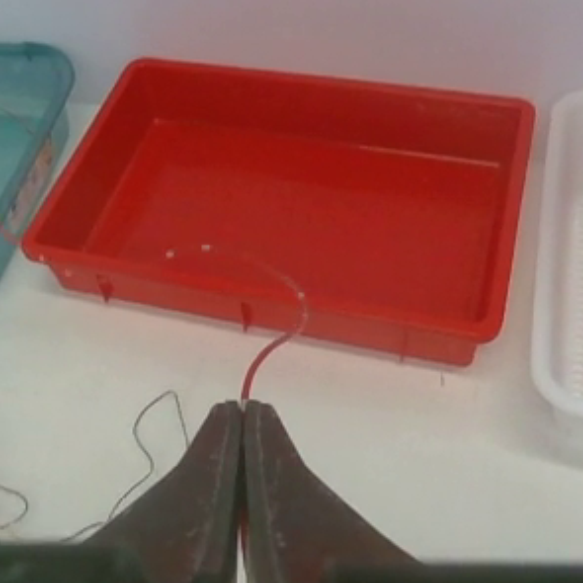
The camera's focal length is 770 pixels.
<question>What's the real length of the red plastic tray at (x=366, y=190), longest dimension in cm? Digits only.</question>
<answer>43.5</answer>
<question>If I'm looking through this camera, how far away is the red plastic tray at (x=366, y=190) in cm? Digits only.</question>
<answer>81.4</answer>
